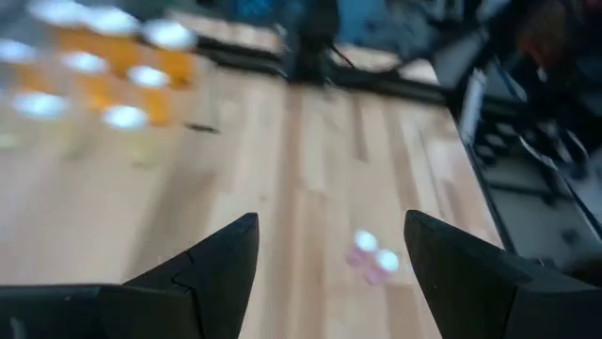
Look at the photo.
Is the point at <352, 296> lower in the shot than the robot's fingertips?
yes
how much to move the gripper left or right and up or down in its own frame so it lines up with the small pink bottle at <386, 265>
right 3.7 inches, down 7.5 inches
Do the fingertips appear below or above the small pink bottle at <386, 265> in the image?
above
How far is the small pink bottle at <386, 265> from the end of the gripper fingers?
12.4 inches
